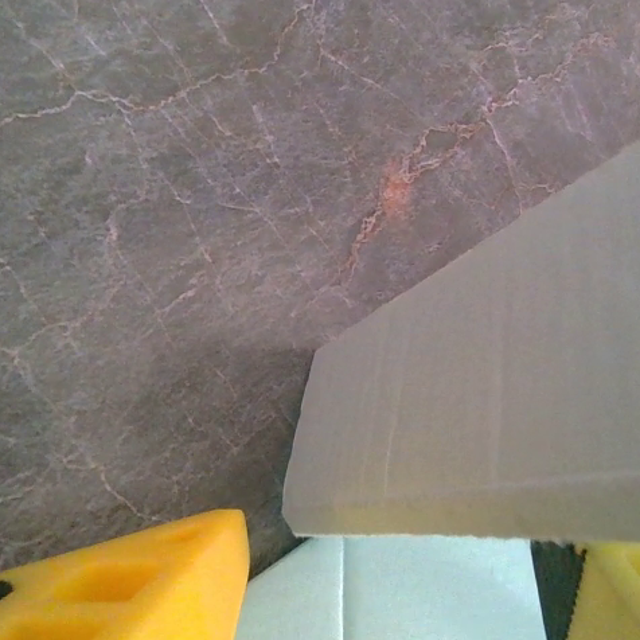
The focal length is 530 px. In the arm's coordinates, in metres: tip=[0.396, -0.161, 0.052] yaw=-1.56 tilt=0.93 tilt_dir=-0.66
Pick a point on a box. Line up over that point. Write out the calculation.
Box: at (535, 390)
Going straight down, the gripper lands at: (328, 510)
Gap right in the picture ≈ -0.010 m (measured in the arm's xy plane; from this camera angle, the point appears right of the landing spot)
Gap up in the picture ≈ 0.019 m
Picture right, in the arm's axes = (cos(yaw), sin(yaw)) = (cos(-1.56), sin(-1.56)) = (0.011, -1.000)
Picture up, in the arm's axes = (-sin(yaw), cos(yaw)) = (1.000, 0.011)
Move = gap right · picture right + gap up · picture up = -0.010 · (0.011, -1.000) + 0.019 · (1.000, 0.011) = (0.019, 0.010) m
Goal = tip + move = (0.396, -0.161) + (0.019, 0.010) = (0.415, -0.151) m
Distance to move = √(0.019² + 0.010²) = 0.021 m
Lined up to begin with (within 0.02 m)? 0.021 ≥ 0.02, so no
